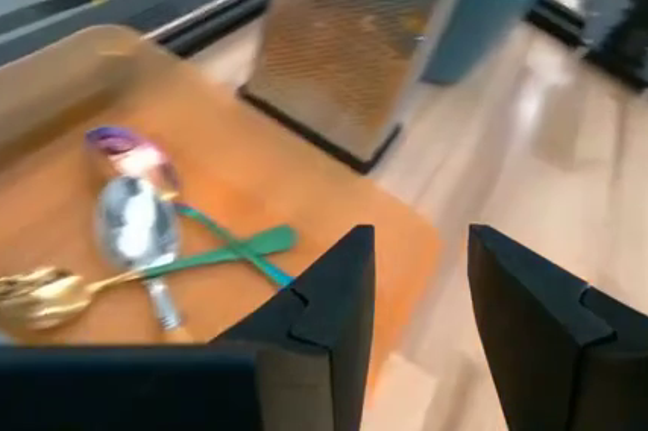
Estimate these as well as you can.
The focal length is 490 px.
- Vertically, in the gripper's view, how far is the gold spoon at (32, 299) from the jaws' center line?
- Down by 8.5 cm
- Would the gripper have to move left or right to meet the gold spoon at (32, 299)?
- Left
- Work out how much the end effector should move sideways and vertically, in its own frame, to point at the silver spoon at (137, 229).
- Left by 14.7 cm, down by 7.4 cm
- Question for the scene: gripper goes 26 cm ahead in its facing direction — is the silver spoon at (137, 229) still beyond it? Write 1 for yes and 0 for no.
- 0
